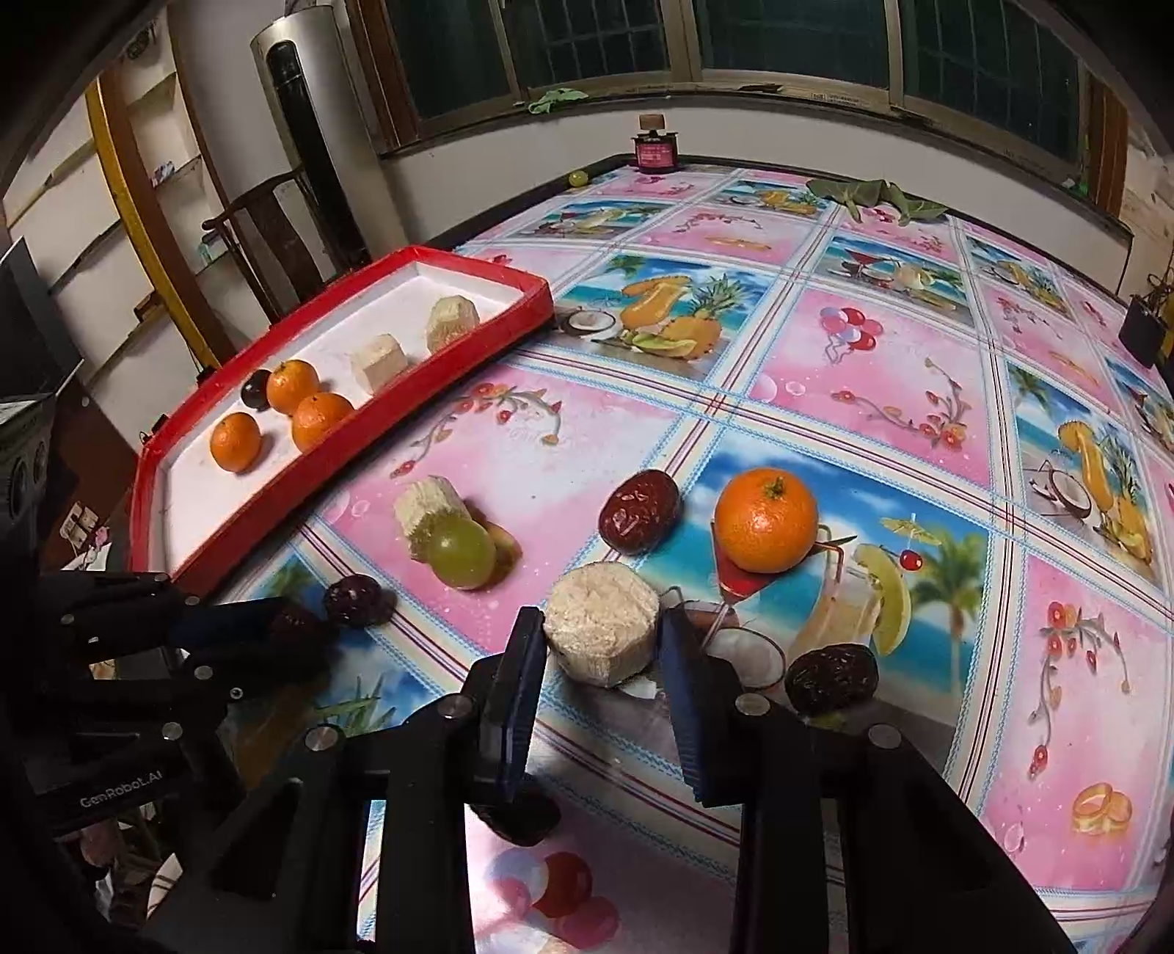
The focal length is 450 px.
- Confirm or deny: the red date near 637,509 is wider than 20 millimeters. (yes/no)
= Yes.
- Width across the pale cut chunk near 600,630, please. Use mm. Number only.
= 29
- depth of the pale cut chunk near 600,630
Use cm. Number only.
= 11
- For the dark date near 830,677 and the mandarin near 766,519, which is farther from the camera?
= mandarin
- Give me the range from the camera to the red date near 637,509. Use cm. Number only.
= 15
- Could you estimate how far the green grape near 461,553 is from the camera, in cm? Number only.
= 14
